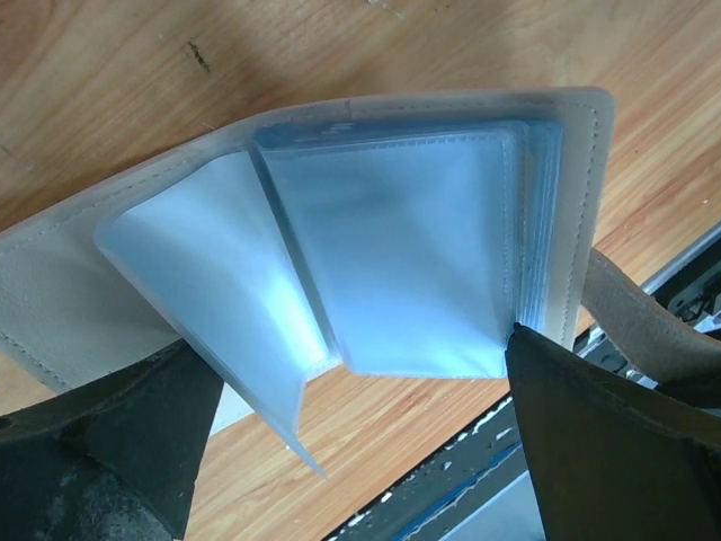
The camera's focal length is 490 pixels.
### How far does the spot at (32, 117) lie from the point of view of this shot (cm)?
roughly 10.0 cm

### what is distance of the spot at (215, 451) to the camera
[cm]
roughly 19.0 cm

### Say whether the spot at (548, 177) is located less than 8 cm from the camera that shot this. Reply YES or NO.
NO

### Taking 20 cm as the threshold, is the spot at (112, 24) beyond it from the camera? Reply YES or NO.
NO

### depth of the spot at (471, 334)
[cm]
roughly 14.7 cm

